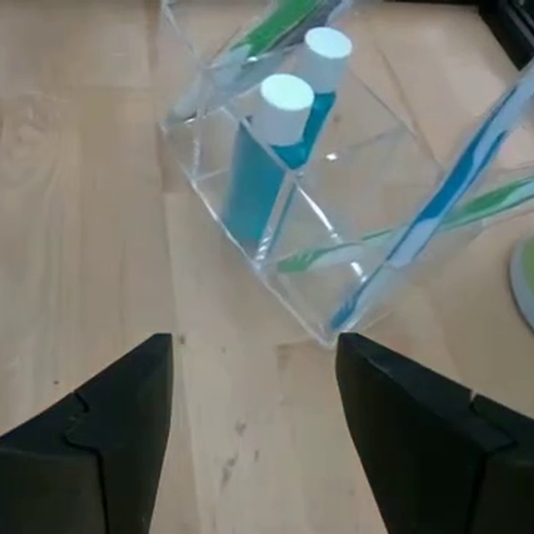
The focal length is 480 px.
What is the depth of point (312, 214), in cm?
28.5
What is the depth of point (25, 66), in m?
0.321
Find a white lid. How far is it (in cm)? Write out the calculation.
Pixel: (281, 117)
Edges: (271, 145), (292, 75)
Span in pixels = sqrt((292 - 271)^2 + (145 - 75)^2) = 73 px
Physical span ≈ 2.9 cm
Distance from the camera = focal length * physical span / span in pixels = 480 * 2.9 / 73 = 19.1 cm
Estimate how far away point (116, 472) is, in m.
0.064
